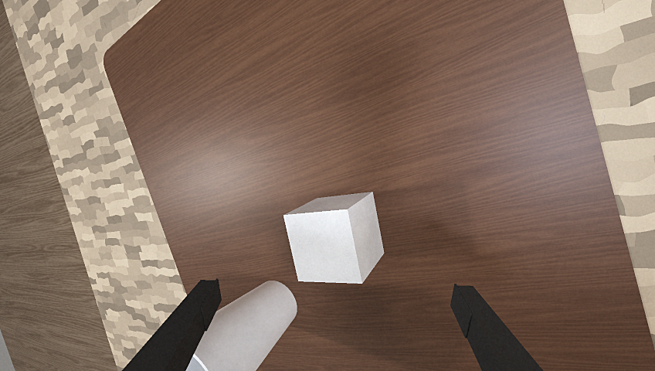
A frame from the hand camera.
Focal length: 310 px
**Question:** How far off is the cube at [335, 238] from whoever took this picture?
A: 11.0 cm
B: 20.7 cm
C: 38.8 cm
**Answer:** B

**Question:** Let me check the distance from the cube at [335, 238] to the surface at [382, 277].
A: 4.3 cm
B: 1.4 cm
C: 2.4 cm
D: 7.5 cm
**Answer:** D

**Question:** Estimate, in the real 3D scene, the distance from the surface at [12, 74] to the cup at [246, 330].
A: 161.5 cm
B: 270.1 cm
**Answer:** B

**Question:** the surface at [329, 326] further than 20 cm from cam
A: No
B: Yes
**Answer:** B

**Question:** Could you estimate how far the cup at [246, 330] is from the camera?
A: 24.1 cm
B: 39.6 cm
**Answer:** A

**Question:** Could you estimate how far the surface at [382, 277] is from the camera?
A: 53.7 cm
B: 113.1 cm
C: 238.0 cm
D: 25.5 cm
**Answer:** D

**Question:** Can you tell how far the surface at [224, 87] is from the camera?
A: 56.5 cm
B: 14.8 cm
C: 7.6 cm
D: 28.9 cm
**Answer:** D

